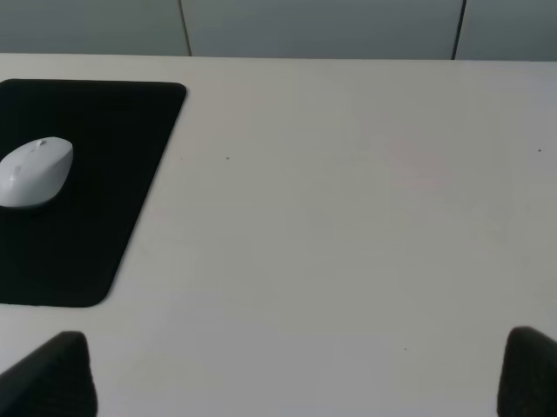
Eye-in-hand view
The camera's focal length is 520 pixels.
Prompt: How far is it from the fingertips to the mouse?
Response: 44.8 cm

